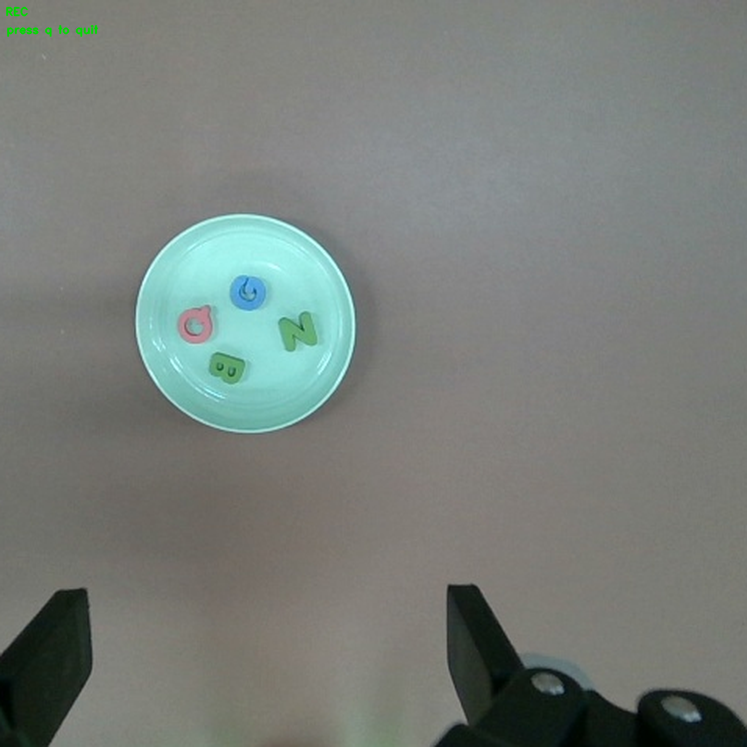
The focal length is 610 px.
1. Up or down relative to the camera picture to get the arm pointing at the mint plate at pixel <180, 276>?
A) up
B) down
A)
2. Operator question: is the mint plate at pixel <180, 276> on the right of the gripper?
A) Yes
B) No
B)
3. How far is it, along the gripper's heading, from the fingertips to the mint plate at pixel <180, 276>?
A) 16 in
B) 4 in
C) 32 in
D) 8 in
A)
